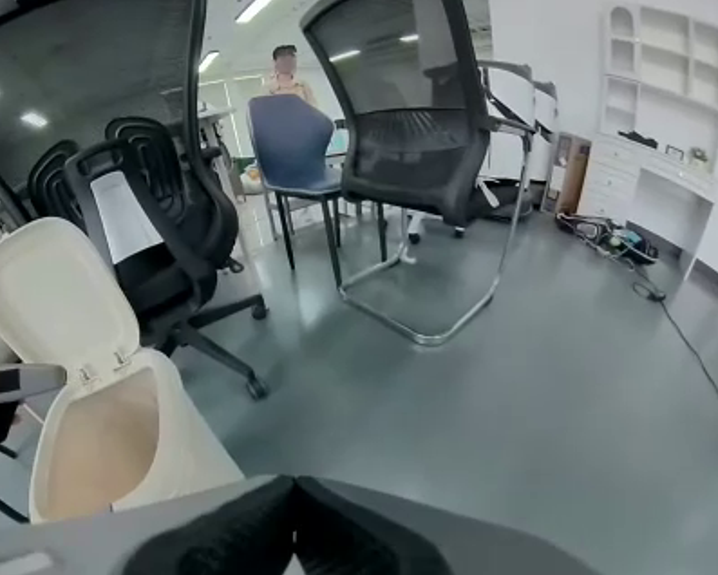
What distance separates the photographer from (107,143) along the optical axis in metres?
0.320

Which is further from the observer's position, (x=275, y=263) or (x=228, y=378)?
(x=275, y=263)

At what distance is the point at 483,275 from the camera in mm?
1306

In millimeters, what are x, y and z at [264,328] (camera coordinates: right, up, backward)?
(-356, -150, -989)

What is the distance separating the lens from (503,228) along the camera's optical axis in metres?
1.859

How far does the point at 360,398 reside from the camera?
2.373 ft

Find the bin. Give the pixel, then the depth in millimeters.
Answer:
(123,442), 295 millimeters

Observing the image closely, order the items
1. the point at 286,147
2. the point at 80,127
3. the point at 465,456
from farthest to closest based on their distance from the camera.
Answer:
the point at 286,147, the point at 465,456, the point at 80,127

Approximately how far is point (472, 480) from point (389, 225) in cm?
153.4

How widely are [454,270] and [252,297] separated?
0.945 m

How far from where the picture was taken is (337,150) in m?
1.972

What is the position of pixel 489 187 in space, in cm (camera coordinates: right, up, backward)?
(40.9, 31.8, -84.8)

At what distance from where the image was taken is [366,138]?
2.889ft

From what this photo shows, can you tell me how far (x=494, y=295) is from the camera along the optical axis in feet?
3.824

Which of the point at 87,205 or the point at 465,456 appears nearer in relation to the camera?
the point at 87,205

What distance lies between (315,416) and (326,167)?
1.193 metres

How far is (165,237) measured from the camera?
451 mm

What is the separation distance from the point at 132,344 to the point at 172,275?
0.232m
